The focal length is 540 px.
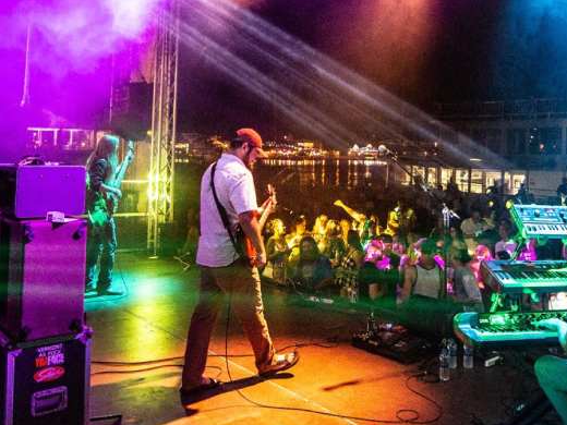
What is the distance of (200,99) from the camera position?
676 inches

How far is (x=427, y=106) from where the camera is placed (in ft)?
149

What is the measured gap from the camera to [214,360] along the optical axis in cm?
549

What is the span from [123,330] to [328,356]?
2.44 m

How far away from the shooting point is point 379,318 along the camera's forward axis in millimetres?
6891

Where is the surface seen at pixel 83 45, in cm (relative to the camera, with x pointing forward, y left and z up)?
(1109, 403, 343)

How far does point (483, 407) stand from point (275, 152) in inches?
928

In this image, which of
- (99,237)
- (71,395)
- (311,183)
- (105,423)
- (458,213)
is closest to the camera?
(71,395)

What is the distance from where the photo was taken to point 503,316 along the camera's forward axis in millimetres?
3924

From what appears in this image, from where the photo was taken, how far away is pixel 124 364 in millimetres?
5332

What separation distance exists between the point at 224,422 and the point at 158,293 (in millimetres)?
4339

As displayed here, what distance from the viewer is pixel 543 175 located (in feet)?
106

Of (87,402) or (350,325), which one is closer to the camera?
(87,402)

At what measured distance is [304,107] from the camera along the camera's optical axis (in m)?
38.8

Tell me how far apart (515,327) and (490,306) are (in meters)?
0.64

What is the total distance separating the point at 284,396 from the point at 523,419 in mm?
1873

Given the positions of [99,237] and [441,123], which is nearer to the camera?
[99,237]

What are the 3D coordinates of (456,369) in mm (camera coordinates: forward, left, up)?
(5142, -1681, -1510)

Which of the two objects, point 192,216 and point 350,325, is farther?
point 192,216

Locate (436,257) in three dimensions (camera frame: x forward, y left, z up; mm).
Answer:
(7473, -2185, -631)

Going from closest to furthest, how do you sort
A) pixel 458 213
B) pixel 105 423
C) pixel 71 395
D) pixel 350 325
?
pixel 71 395
pixel 105 423
pixel 350 325
pixel 458 213

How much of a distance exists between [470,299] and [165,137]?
6934mm

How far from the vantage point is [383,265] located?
8173 mm
